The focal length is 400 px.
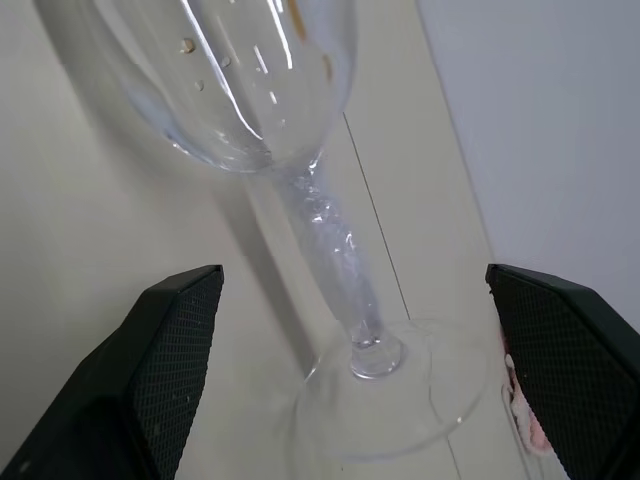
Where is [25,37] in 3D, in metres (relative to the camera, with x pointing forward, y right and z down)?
(0.098, -0.074, -0.051)

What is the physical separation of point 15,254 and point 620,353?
11.9 centimetres

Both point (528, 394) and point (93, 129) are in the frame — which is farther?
point (93, 129)

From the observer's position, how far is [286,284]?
0.553 ft

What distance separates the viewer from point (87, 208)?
103 mm

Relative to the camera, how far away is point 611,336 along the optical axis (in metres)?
0.063

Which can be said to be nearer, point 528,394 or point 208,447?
point 528,394

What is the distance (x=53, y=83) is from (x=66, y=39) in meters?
0.014

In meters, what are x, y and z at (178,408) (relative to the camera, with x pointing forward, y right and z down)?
(0.072, -0.026, 0.031)

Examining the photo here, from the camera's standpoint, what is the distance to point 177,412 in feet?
0.235

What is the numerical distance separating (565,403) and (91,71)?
0.459 ft

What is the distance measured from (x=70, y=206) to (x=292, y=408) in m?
0.110

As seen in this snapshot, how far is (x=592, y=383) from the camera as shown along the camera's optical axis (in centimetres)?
6.5

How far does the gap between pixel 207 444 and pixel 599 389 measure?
0.100m

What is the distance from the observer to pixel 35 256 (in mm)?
90

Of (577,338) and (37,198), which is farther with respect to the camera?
(37,198)

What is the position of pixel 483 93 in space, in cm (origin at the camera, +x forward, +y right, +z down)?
(53.6, 22.8, -20.0)

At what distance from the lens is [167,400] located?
6.7 centimetres

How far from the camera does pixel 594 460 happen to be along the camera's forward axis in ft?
0.214

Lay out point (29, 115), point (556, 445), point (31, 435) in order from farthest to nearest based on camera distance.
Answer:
point (29, 115) → point (556, 445) → point (31, 435)

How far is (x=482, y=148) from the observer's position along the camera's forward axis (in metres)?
0.563

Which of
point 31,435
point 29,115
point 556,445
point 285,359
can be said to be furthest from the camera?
point 285,359

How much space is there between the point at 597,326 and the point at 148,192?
0.115m
